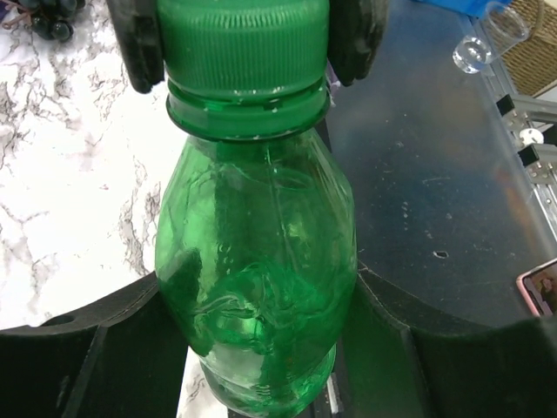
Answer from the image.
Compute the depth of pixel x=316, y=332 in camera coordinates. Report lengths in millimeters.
The camera is 97 mm from pixel x=316, y=332.
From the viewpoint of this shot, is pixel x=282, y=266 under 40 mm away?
No.
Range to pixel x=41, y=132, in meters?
It's roughly 0.341 m from the lens.
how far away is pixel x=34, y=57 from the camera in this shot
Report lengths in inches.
Around 14.6 in.
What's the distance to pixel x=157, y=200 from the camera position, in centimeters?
It's about 35.5 cm away.
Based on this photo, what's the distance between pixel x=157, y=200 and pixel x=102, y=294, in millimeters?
It's about 105 mm.
